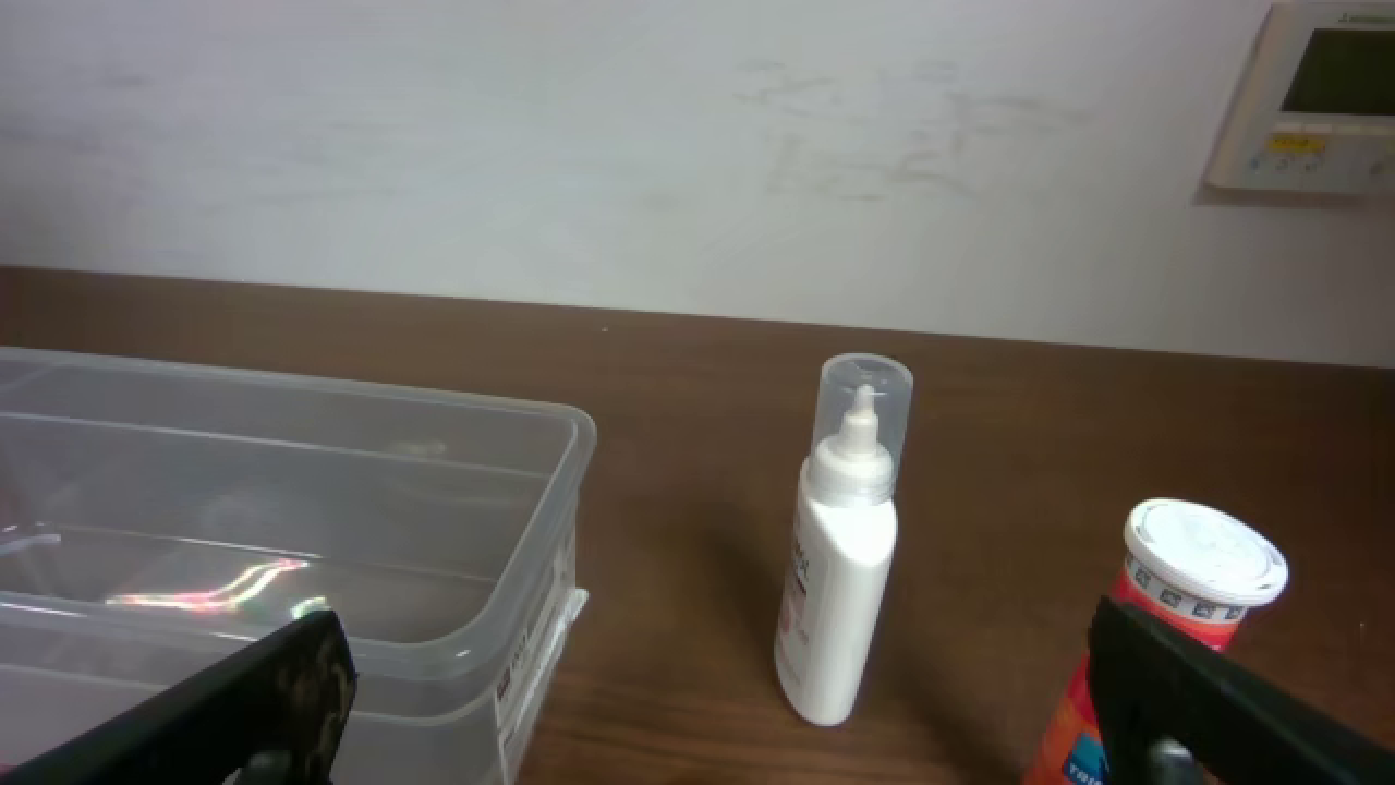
If the camera image were flipped horizontally, on which side of the white squeeze bottle at (844,513) would the white cap at (1199,548) appear, left or right?
Left
After rotating the image a quarter turn to the right, would the white cap at (1199,548) sit below or above the white squeeze bottle at (844,513)?
Below
